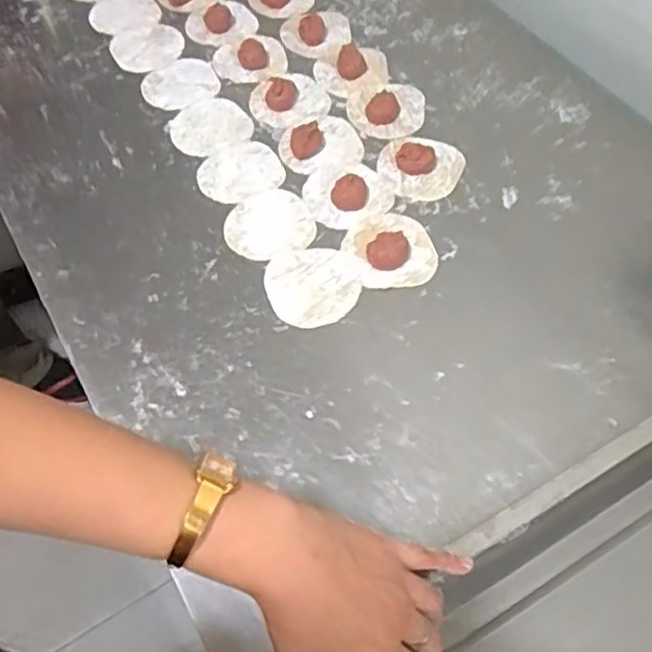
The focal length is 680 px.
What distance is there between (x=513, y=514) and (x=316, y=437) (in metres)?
0.154

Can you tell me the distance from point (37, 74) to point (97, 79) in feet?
0.226

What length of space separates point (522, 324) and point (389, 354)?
0.115m

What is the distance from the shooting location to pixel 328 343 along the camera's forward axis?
1.868 ft

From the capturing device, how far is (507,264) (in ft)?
1.976

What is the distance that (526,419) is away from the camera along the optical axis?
535mm

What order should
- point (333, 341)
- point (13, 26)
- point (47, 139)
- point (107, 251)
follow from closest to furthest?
1. point (333, 341)
2. point (107, 251)
3. point (47, 139)
4. point (13, 26)

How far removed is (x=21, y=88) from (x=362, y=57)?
1.247 feet

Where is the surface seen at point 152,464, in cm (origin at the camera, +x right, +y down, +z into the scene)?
(-8.1, 6.5, 32.3)

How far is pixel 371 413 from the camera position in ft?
1.760

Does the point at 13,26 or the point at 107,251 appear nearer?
the point at 107,251

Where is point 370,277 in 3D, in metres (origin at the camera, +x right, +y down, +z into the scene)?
(0.039, -0.043, 0.599)

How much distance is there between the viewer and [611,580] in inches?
18.65

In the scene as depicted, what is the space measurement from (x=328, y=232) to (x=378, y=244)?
56 mm

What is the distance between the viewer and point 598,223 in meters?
0.627

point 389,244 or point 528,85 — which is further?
point 528,85

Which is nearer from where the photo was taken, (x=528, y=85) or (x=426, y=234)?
(x=426, y=234)

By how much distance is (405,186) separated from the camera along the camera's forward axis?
0.653 m

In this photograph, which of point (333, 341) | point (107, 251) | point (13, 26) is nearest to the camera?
point (333, 341)

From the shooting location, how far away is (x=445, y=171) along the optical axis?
657 mm

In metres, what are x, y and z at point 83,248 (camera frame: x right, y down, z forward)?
(-0.226, -0.072, 0.629)

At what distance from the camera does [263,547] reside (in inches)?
13.19

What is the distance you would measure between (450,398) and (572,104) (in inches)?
14.49
